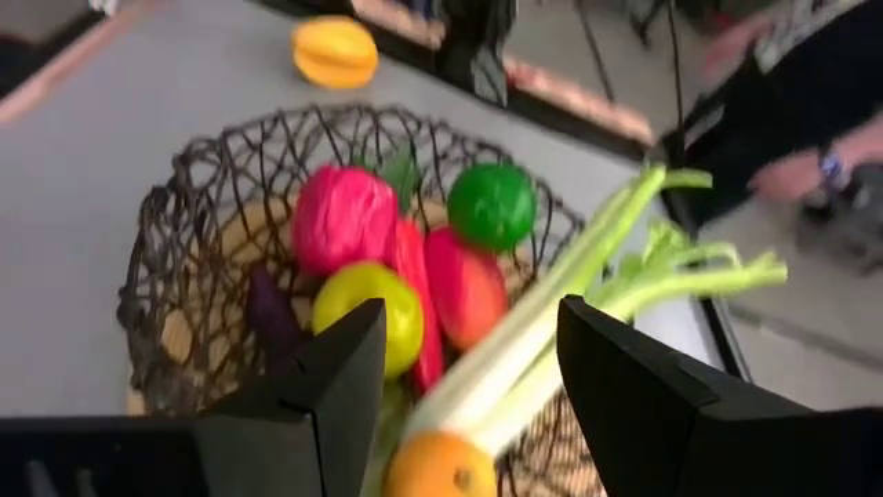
Input: What's the approach distance from the fingertips to the yellow ridged fruit @ (335, 55)?
A: 11.7 inches
B: 16.6 inches
Output: B
Input: From where this photo was taken, how far away is the red pepper @ (409, 260)?
A: 13.5 inches
B: 25.9 inches
Output: A
Input: how far left right up down to get on the yellow ridged fruit @ (335, 55)
A: right 4.8 inches, up 3.0 inches
B: right 4.8 inches, down 3.0 inches
C: left 4.8 inches, down 3.0 inches
D: left 4.8 inches, up 3.0 inches
Output: D
Input: Left or right of the gripper: the red pepper @ (409, 260)?
A: right
B: left
Output: B
